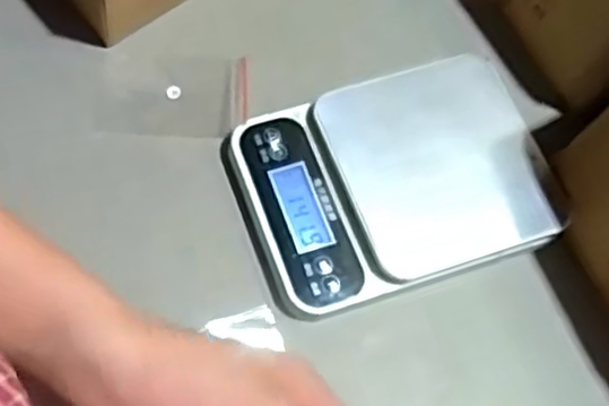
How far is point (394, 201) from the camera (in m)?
0.499
